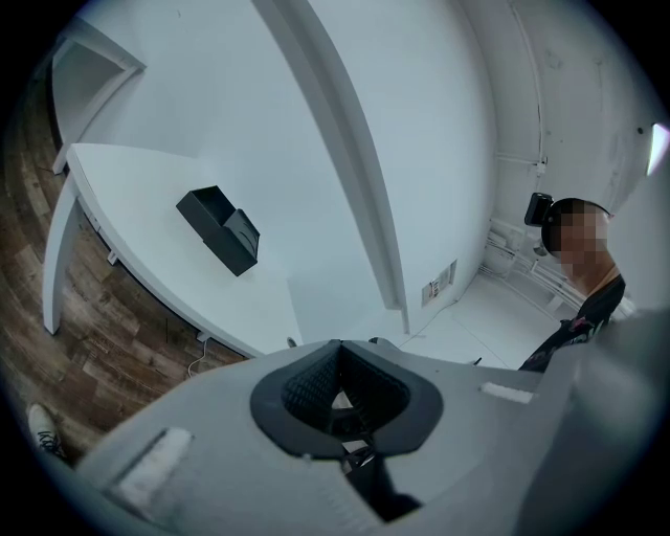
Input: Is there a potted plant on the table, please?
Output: No, there isn't.
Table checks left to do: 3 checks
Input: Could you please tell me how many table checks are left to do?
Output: There are 3 checks left to do.
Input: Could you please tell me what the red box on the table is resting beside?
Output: The box is black, not red.
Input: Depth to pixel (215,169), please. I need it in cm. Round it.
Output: 51
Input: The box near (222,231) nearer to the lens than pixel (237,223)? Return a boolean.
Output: True
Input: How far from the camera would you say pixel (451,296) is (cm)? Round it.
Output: 186
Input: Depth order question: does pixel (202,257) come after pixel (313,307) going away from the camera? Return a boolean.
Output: False
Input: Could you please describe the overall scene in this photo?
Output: This is a wide fisheye view of a room with white walls and a dark wood-look floor, with a gripper at the bottom of the frame. A white table holds a black open box. A person in dark clothing with a device on their head is at the right, and a shoe shows at the lower left.
